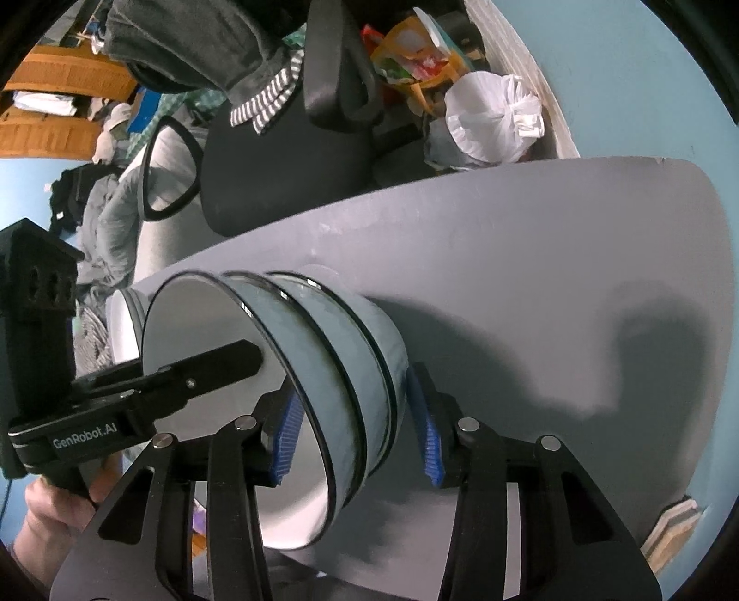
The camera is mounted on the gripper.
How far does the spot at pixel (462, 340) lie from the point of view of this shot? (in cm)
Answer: 13.8 cm
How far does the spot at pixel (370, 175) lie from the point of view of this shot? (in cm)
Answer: 41.8 cm
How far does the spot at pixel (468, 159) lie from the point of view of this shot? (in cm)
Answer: 48.7 cm
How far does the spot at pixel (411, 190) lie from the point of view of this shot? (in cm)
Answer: 14.3 cm
